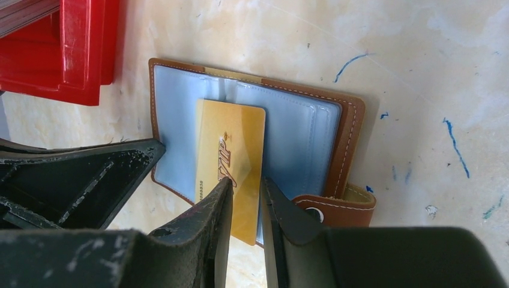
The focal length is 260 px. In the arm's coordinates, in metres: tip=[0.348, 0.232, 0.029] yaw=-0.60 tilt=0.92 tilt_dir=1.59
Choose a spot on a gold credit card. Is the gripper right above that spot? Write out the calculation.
Gold credit card: pixel (230, 129)
Going straight down, the gripper lands at: (251, 180)
Gap right in the picture ≈ -0.014 m
Gap up in the picture ≈ 0.029 m
Picture right, in the arm's axes = (cos(yaw), sin(yaw)) = (cos(-0.60), sin(-0.60)) = (0.825, -0.565)
Picture up, in the arm's axes = (-sin(yaw), cos(yaw)) = (0.565, 0.825)
Move = gap right · picture right + gap up · picture up = -0.014 · (0.825, -0.565) + 0.029 · (0.565, 0.825) = (0.005, 0.032) m
New position = tip + move = (0.348, 0.232) + (0.005, 0.032) = (0.353, 0.264) m
Length of the move = √(0.005² + 0.032²) = 0.032 m
Lined up (within 0.02 m)? 0.032 ≥ 0.02, so no
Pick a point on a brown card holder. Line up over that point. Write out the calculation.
Brown card holder: pixel (345, 203)
Going straight down, the gripper lands at: (251, 180)
Gap right in the picture ≈ 0.056 m
Gap up in the picture ≈ 0.001 m
Picture right, in the arm's axes = (cos(yaw), sin(yaw)) = (cos(-0.60), sin(-0.60)) = (0.825, -0.565)
Picture up, in the arm's axes = (-sin(yaw), cos(yaw)) = (0.565, 0.825)
Move = gap right · picture right + gap up · picture up = 0.056 · (0.825, -0.565) + 0.001 · (0.565, 0.825) = (0.047, -0.031) m
New position = tip + move = (0.348, 0.232) + (0.047, -0.031) = (0.395, 0.201) m
Length of the move = √(0.047² + (-0.031)²) = 0.056 m
Lined up before the move (within 0.02 m)? 0.056 ≥ 0.02, so no
